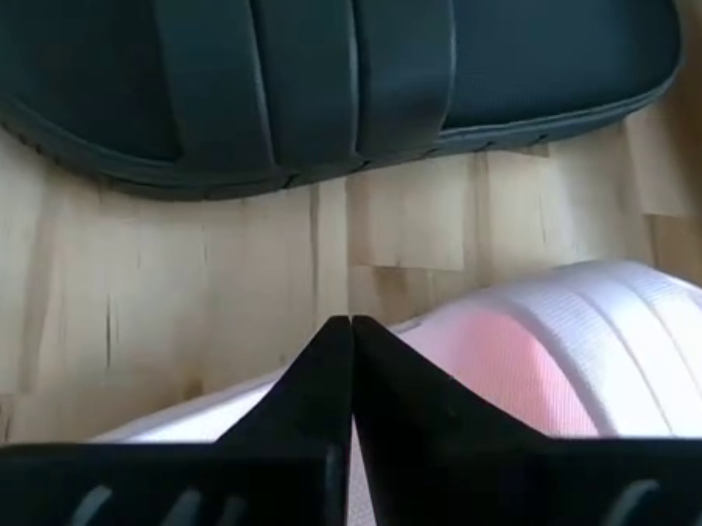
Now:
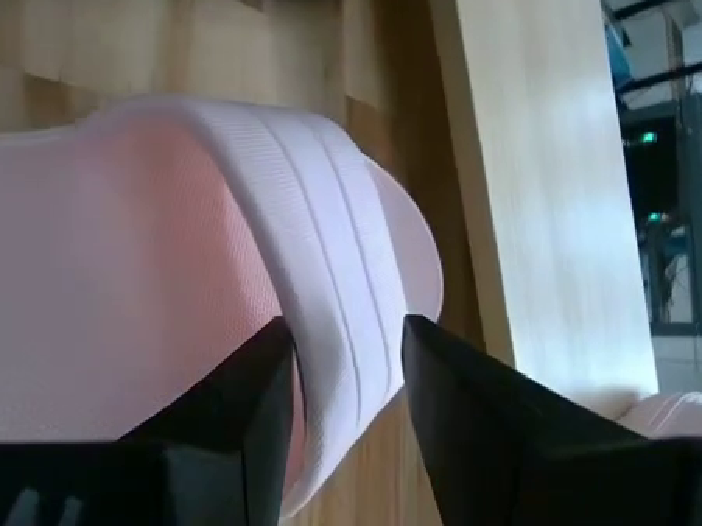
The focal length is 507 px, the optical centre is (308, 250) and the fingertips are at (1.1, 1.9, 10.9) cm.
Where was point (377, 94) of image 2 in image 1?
[680, 200]
